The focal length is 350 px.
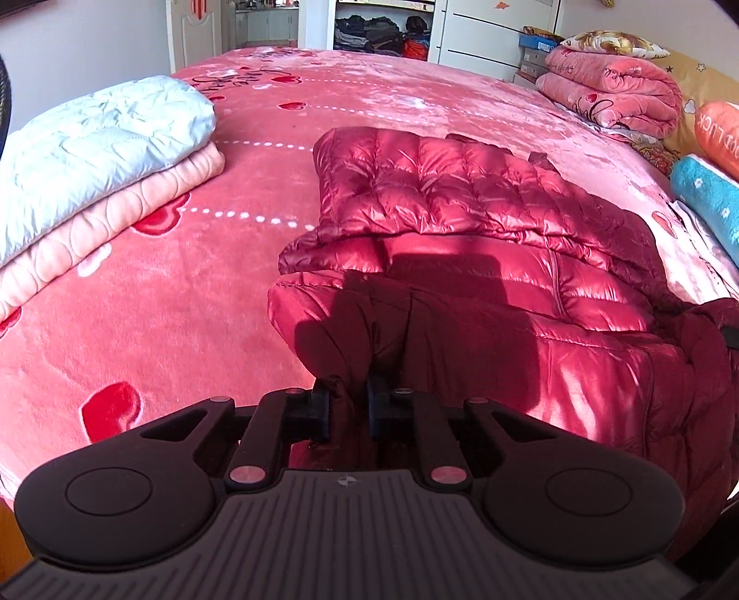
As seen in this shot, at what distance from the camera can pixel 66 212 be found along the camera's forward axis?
22.9 cm

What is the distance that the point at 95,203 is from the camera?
267mm

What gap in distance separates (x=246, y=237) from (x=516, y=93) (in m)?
1.23

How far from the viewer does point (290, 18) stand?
122.49 inches

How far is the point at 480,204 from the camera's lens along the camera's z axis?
294 mm

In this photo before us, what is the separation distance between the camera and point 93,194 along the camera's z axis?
24.7 cm

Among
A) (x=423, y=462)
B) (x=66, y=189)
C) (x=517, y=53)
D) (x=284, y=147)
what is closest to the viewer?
(x=423, y=462)

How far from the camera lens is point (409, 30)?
6.252ft

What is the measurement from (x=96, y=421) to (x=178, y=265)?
15.1 centimetres

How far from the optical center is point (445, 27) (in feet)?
5.70

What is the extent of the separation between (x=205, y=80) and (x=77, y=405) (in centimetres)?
87.3

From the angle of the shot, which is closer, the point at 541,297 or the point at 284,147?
the point at 541,297

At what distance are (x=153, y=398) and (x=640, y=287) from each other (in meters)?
0.46

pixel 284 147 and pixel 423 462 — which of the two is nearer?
pixel 423 462

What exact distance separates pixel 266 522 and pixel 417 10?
271.9 cm

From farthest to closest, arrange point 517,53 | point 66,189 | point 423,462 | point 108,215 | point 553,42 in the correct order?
point 517,53, point 553,42, point 108,215, point 66,189, point 423,462

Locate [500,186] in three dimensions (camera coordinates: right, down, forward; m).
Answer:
(0.155, -0.106, 0.309)

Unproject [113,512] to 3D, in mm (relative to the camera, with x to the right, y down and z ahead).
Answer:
(-41, 39, 40)

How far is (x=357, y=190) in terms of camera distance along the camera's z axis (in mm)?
300

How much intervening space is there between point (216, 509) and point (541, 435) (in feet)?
0.25

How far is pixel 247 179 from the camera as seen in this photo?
0.38 m

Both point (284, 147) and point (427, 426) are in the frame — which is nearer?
point (427, 426)

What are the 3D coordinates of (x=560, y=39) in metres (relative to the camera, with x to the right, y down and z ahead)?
(1.312, -1.544, 1.338)
